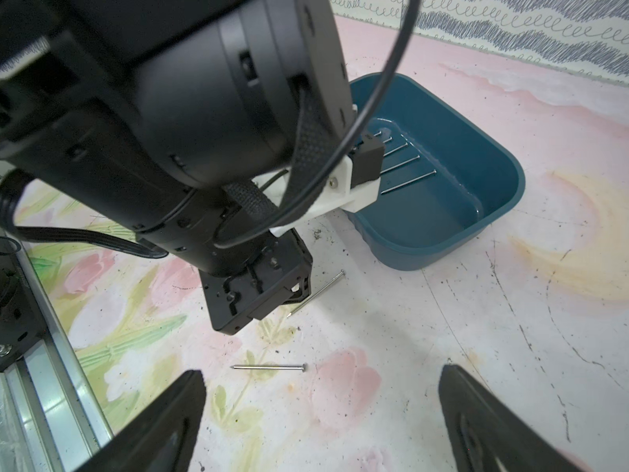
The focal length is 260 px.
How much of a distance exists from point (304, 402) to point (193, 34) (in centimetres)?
25.7

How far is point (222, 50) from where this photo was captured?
0.068 meters

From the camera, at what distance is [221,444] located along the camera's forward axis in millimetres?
235

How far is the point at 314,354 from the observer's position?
260mm

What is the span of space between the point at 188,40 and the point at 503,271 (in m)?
0.316

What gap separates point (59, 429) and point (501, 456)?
0.370 m

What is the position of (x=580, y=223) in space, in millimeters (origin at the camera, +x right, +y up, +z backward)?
(290, 13, -283)

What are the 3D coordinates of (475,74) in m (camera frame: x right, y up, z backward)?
(0.268, 0.249, -0.429)

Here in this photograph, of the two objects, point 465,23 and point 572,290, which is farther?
point 465,23

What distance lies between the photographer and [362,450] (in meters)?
0.219

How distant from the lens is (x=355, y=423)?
0.228m

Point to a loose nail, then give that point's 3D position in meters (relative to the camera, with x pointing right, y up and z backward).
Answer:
[271,367], at (-0.041, -0.118, -0.259)

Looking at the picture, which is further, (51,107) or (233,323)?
(233,323)

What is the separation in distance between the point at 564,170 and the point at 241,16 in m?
0.413

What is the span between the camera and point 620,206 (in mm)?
285

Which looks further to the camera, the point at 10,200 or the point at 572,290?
the point at 572,290

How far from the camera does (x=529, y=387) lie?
222 mm

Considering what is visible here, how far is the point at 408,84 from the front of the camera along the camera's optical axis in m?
0.340
